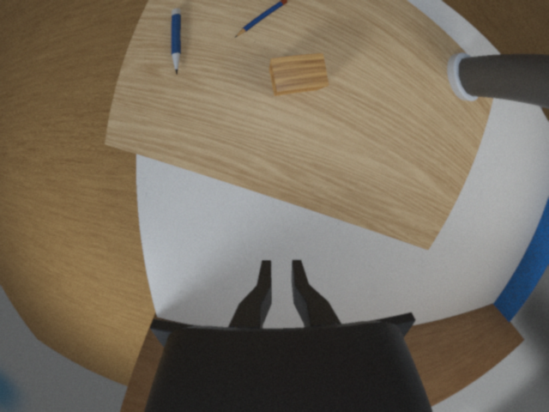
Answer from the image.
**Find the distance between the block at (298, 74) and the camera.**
Approximately 8.1 in.

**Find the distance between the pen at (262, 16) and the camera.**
Approximately 8.3 in.

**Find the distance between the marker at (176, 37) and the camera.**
Approximately 8.2 in.

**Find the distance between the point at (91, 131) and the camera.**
Approximately 35.7 in.

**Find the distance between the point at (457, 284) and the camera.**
Approximately 18.1 in.

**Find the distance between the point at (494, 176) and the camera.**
Approximately 12.9 in.

